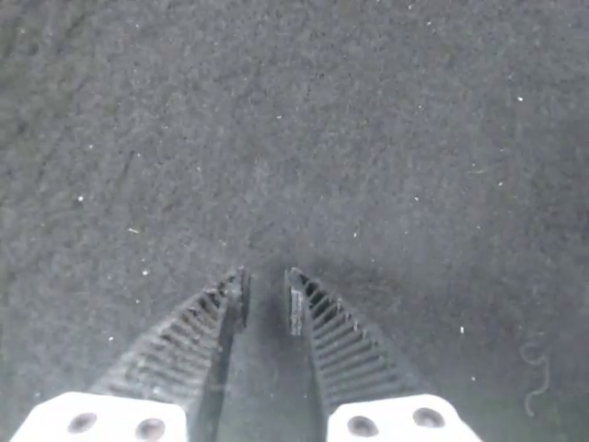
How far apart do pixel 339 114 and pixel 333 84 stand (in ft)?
0.036

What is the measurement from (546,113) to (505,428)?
0.104 metres

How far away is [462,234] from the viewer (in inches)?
5.47

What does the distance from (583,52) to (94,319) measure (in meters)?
0.188

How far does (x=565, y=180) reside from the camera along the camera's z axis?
0.140 metres

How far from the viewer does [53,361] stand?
0.447ft

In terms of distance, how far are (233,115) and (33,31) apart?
0.247 ft

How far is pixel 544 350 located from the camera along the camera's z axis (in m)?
0.136

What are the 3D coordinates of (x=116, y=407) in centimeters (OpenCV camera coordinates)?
(-3.1, 3.4, 7.5)

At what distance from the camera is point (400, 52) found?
14.5 cm

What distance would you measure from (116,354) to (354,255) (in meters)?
0.084

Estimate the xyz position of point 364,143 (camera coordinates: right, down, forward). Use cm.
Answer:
(2.5, -2.5, 14.2)

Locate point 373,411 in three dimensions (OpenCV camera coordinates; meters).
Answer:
(0.015, 0.035, 0.076)

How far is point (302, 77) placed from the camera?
0.473ft

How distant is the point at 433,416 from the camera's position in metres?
0.076

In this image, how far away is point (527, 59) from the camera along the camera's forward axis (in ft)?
0.471

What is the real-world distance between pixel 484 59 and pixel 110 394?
148 millimetres

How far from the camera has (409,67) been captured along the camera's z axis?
0.144m
